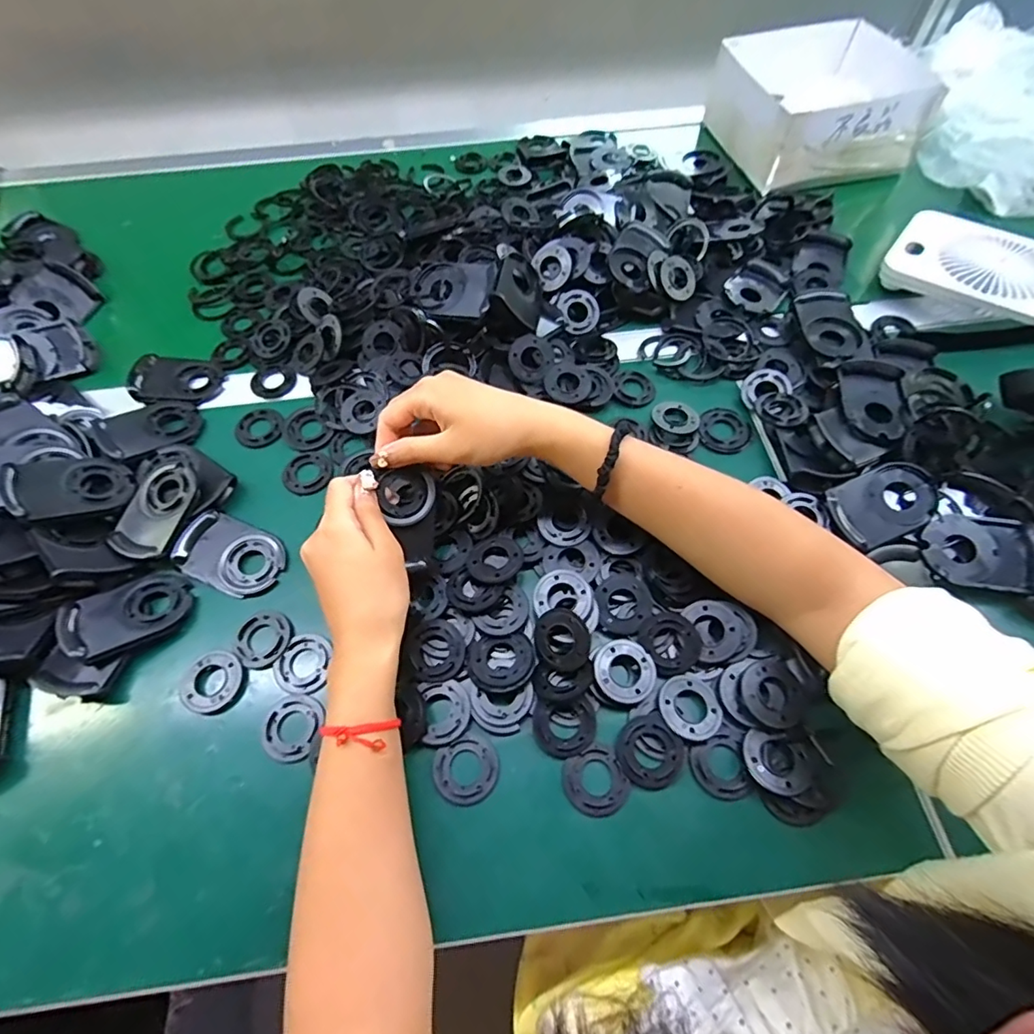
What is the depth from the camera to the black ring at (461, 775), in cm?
35.5
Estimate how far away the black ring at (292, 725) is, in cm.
37.1
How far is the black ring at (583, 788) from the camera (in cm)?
35.1
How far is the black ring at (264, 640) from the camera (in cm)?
40.2
